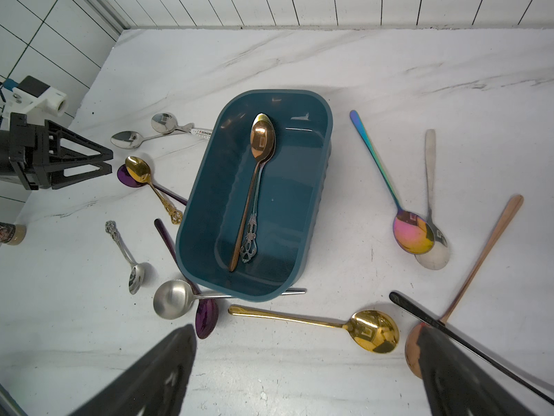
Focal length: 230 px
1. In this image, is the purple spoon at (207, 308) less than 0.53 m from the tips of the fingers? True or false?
true
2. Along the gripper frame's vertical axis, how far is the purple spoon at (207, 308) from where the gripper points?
down: 0.159 m
